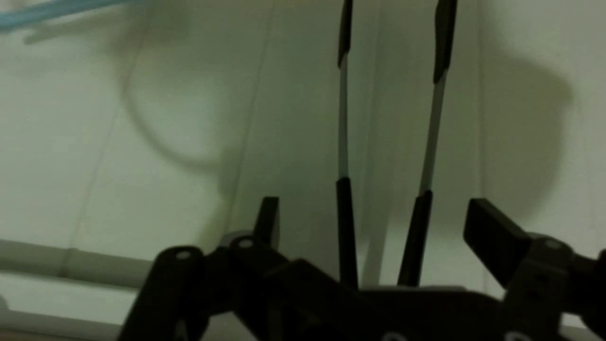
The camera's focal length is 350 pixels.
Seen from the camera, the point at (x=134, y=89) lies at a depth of 23.0 centimetres.
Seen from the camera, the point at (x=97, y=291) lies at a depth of 17.3 centimetres.
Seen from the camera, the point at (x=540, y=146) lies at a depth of 26.1 centimetres.
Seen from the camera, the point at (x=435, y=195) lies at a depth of 23.8 centimetres.
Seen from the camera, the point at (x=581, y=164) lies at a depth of 26.1 centimetres.
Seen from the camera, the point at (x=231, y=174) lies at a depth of 22.3 centimetres.
